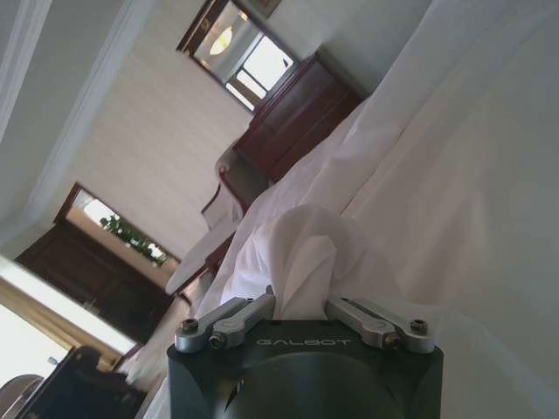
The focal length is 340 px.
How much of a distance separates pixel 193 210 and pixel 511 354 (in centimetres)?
413.7

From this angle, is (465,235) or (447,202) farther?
(447,202)

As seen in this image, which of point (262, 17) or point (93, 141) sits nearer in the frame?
point (262, 17)

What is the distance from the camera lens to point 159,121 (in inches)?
143.66

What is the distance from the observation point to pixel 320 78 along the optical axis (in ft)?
8.94

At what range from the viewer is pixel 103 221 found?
16.111 ft

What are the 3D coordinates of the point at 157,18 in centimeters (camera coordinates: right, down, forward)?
(-109.0, -178.5, 312.7)

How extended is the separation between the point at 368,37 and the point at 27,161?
3.67 m

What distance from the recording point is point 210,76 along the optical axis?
325.1 centimetres

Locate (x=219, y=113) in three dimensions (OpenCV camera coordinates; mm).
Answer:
(-574, -1003, 3491)

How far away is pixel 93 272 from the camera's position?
4.54 meters

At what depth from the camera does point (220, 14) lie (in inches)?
117.72

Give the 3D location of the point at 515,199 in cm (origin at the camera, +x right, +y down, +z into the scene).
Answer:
(18.0, -1.0, 25.5)

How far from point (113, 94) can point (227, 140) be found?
4.212 ft

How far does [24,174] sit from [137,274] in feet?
6.24

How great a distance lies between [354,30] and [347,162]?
9.409 ft

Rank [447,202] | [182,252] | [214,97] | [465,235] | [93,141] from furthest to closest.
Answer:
[182,252], [93,141], [214,97], [447,202], [465,235]

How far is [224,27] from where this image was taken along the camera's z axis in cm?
304.0

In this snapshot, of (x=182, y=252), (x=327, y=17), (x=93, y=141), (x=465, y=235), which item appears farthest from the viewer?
(x=182, y=252)

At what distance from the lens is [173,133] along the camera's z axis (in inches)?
145.44

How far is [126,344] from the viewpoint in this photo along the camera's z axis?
14.803 ft

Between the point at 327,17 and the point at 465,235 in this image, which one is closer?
the point at 465,235

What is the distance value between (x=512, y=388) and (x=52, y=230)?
17.439 feet
